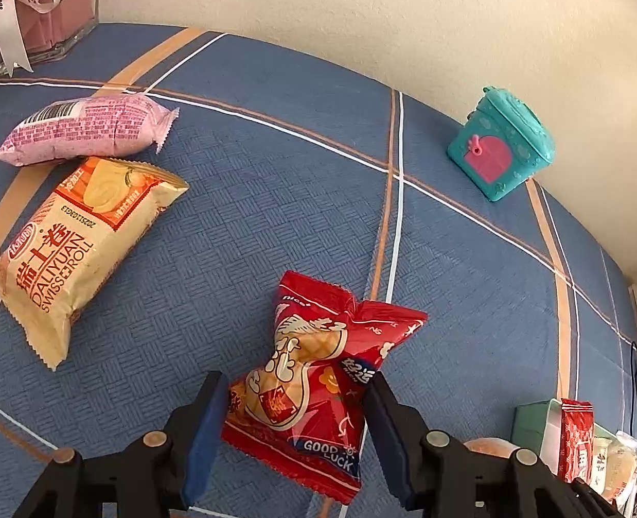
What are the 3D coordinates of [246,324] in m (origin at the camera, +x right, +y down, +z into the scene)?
(-0.033, 0.030, 0.139)

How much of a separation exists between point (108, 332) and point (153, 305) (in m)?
0.025

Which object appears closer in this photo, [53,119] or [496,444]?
[53,119]

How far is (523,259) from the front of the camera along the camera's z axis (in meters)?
0.242

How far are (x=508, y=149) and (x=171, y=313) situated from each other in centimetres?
27.7

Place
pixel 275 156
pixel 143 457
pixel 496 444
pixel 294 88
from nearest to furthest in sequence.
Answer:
1. pixel 143 457
2. pixel 496 444
3. pixel 275 156
4. pixel 294 88

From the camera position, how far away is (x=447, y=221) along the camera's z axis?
22.0cm

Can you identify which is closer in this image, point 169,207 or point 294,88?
point 169,207

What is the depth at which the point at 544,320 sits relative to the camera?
220 millimetres

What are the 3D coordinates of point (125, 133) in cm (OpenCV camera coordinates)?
(-8.9, -6.3, 12.2)

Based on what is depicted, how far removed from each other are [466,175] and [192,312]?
0.262 metres

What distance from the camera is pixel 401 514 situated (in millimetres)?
118

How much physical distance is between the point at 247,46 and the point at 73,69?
0.559 feet

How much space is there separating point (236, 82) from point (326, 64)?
114 millimetres

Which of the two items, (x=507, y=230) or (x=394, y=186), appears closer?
(x=394, y=186)

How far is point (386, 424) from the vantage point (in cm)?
8.2

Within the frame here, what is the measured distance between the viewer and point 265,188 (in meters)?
0.176

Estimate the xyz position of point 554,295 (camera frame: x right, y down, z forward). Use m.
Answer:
(0.228, 0.026, 0.241)

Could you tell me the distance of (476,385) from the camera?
0.547 feet

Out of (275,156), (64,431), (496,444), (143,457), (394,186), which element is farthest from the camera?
(394,186)

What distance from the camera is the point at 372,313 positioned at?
4.54 inches

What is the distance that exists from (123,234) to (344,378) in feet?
0.348

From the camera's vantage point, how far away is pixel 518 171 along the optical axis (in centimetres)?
23.1
